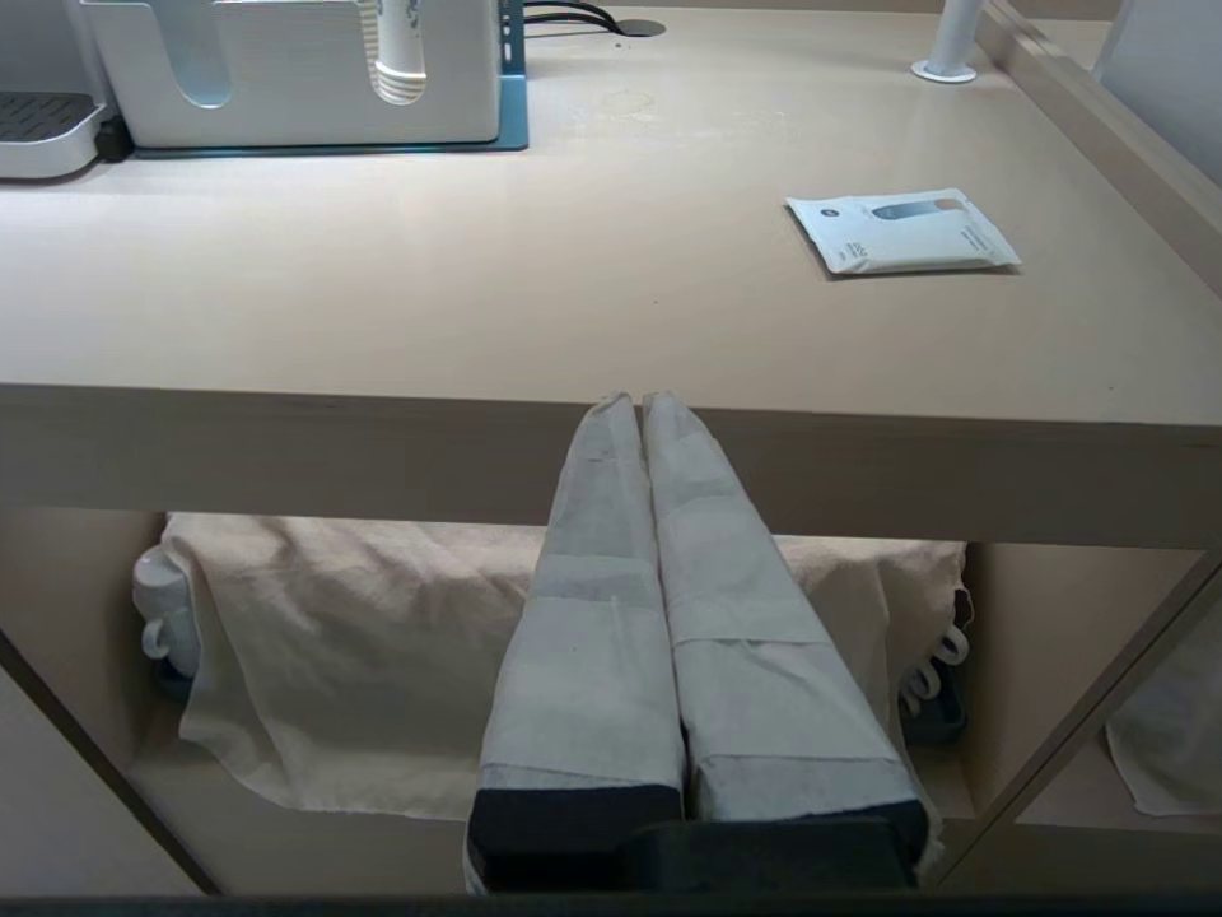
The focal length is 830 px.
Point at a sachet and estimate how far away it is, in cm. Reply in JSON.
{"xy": [900, 233], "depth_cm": 53.3}
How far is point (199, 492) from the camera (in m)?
0.483
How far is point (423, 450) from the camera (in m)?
0.444
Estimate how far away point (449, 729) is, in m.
0.797
